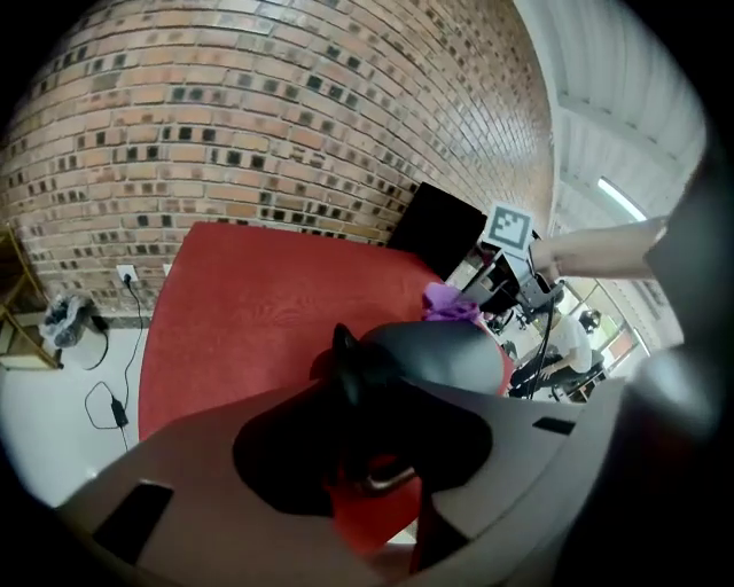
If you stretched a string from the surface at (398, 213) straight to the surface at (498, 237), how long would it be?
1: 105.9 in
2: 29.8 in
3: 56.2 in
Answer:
2
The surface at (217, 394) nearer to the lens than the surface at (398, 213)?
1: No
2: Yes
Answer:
2
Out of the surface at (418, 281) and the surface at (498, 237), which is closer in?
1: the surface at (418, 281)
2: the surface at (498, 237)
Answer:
2
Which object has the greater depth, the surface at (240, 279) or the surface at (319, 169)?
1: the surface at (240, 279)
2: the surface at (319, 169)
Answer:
2
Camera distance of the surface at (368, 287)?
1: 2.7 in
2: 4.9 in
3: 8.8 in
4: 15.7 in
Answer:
4
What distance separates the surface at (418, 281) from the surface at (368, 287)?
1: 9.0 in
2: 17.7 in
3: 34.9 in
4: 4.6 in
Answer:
1
